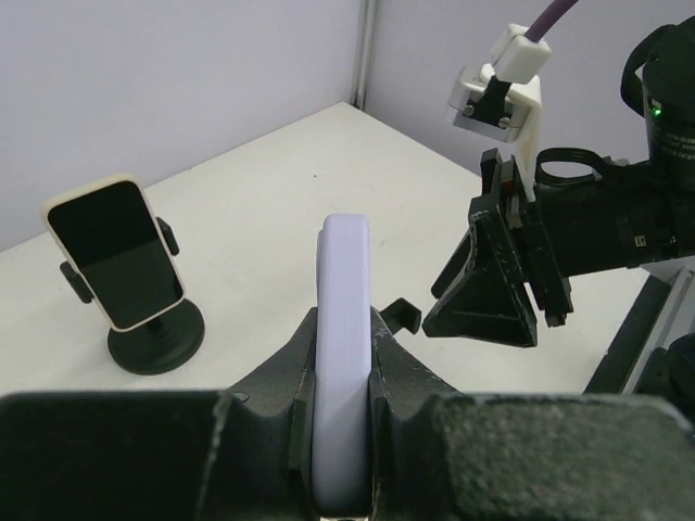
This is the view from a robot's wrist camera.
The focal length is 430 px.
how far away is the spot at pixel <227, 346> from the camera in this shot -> The distance from the camera to the spot at pixel <227, 346> is 21.0 inches.
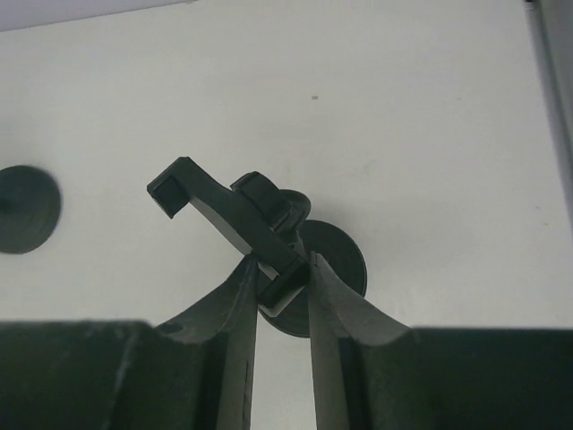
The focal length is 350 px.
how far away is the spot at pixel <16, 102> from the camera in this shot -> The distance from the camera to the spot at pixel <16, 102> is 18.4 inches.
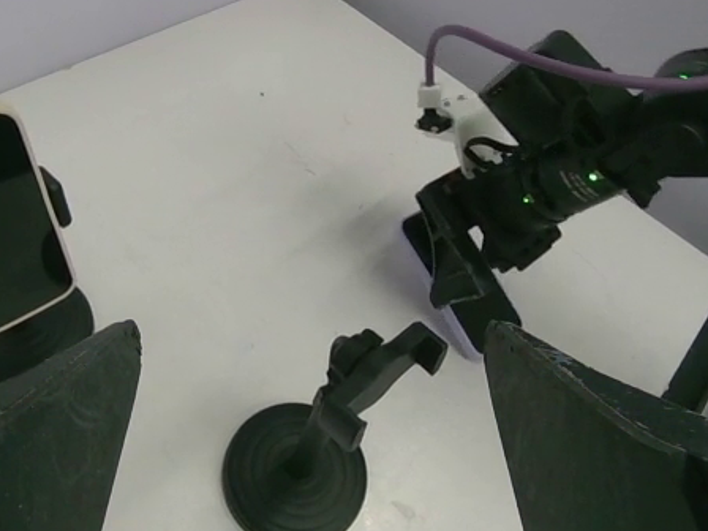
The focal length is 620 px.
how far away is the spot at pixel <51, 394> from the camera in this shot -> The distance from the camera to the spot at pixel <51, 394> is 3.9 inches.
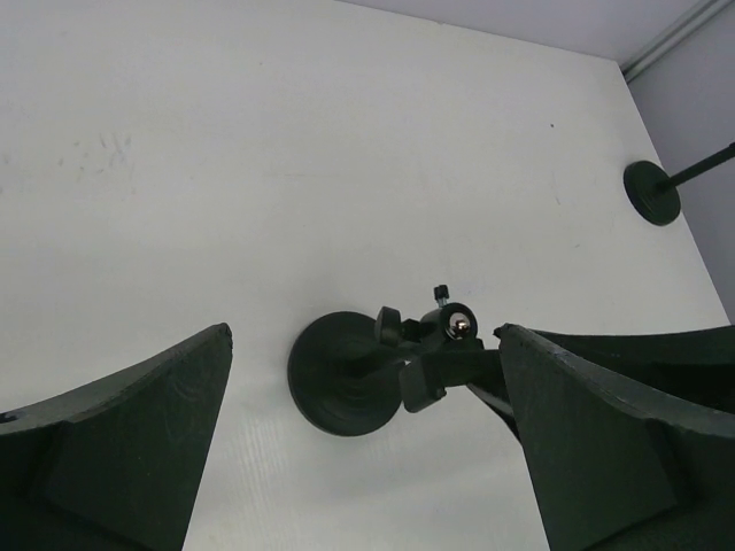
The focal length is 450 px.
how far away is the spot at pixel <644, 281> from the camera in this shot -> The distance from the camera to the spot at pixel <644, 281> is 25.3 inches.
